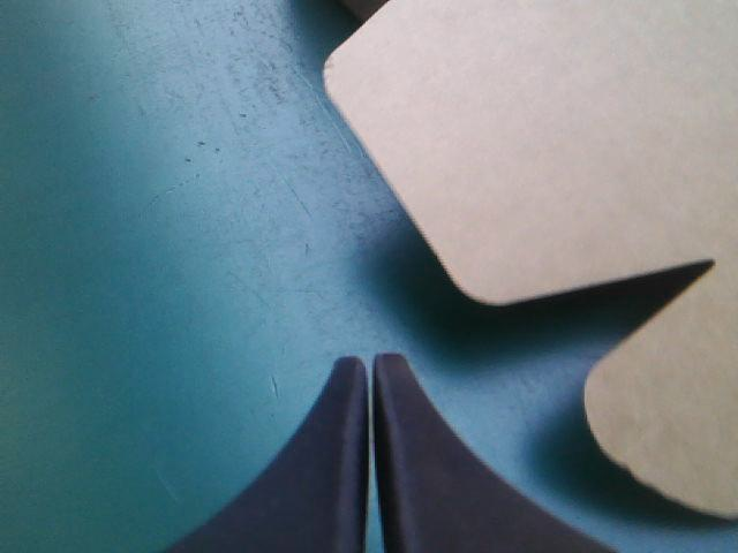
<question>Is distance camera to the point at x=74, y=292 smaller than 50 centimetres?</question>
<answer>yes</answer>
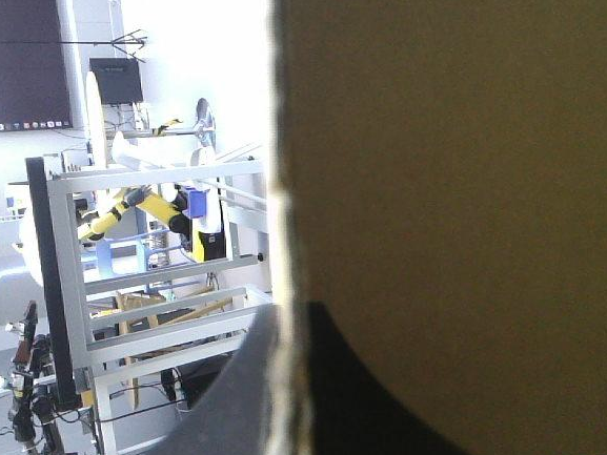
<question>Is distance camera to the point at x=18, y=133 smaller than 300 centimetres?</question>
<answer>no</answer>
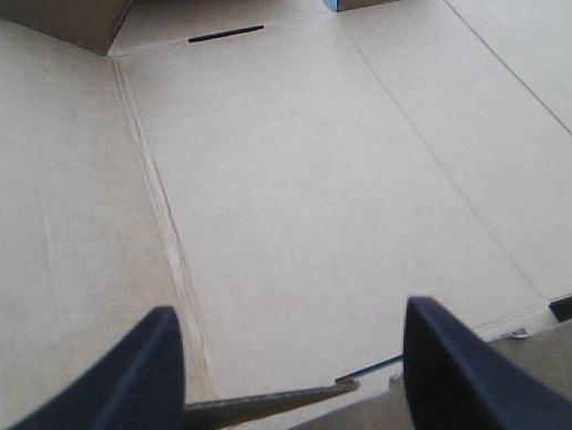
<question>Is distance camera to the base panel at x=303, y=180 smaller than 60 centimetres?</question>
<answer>yes</answer>
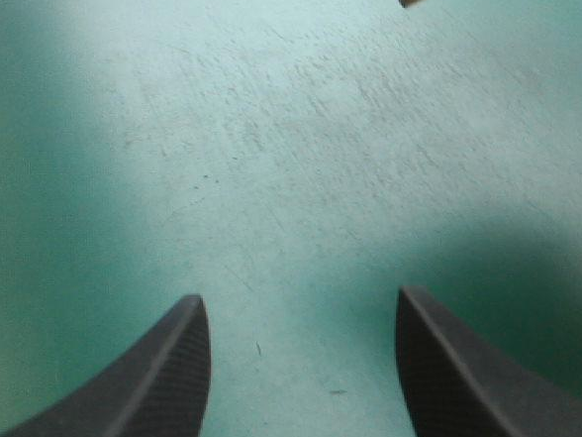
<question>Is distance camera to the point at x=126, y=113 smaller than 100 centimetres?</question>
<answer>yes</answer>
